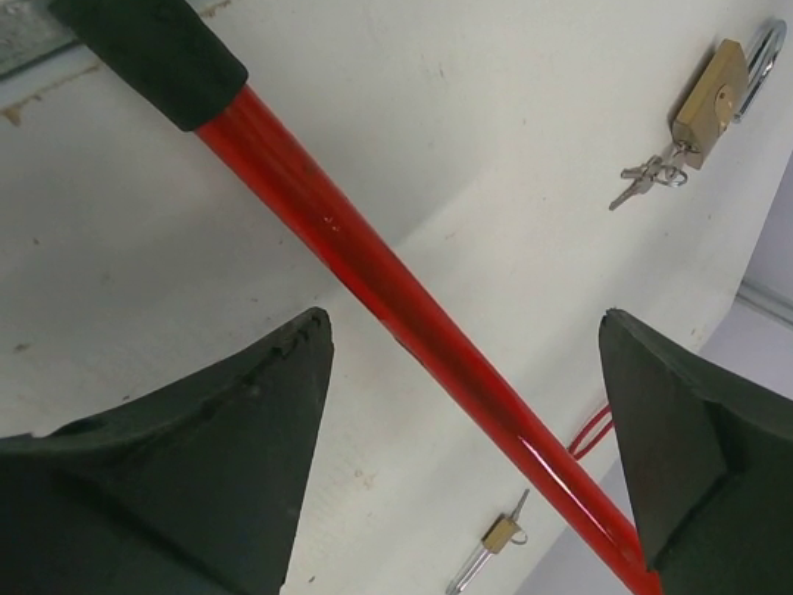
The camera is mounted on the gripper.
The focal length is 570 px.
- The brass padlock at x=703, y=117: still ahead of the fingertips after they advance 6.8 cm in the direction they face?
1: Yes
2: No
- 1
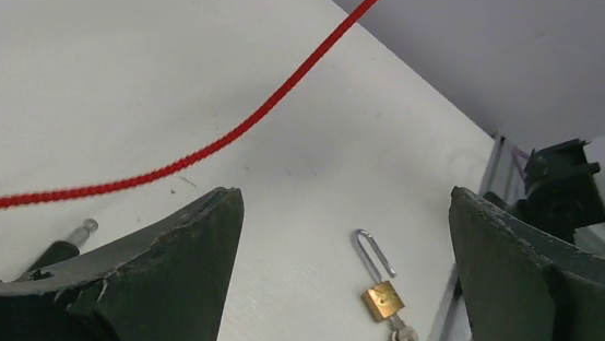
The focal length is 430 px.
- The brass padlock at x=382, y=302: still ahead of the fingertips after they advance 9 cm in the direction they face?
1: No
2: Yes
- 1
